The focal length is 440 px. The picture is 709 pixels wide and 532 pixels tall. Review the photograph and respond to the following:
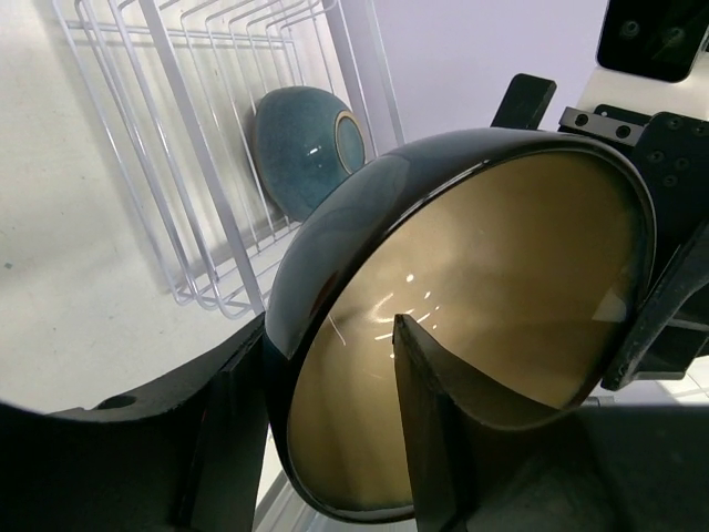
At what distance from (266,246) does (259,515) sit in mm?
256

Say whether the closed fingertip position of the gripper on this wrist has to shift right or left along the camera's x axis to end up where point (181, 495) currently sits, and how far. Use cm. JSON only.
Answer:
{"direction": "left", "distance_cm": 2.1}

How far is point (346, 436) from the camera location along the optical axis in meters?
0.135

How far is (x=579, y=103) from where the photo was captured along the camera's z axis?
0.220 meters

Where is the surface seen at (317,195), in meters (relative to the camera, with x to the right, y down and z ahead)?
(-0.035, -0.071, 0.423)

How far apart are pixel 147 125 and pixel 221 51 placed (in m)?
0.127

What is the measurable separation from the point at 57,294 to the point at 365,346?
22.1 cm

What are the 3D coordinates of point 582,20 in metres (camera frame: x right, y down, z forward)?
(0.282, -0.305, 0.526)

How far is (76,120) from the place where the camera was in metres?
0.285

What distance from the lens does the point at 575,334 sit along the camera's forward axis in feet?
0.503

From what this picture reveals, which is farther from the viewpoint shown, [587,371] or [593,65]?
[593,65]

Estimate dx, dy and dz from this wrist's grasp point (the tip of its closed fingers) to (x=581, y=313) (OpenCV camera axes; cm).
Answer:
(8.6, -0.2, 0.2)

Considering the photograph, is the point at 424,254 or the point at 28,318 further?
the point at 28,318

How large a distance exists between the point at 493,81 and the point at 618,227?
0.543 metres

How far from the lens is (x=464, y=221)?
14.2 centimetres

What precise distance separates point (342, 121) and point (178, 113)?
152 millimetres

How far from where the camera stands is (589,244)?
13.6 cm

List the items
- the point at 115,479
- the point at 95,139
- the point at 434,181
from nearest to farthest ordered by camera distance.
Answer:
1. the point at 115,479
2. the point at 434,181
3. the point at 95,139

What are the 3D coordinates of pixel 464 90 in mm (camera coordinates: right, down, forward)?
(160, -255, 616)

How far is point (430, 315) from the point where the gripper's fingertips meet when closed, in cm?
3.7

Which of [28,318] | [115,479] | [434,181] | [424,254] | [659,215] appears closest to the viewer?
[115,479]

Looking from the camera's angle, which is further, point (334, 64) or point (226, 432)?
point (334, 64)

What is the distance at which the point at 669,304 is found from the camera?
14.2 cm

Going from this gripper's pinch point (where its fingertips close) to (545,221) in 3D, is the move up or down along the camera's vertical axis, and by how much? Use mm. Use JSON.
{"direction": "up", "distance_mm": 33}

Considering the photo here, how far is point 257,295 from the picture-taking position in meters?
0.262

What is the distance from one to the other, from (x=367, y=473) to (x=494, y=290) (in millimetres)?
77

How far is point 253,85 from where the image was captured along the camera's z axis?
0.445 meters
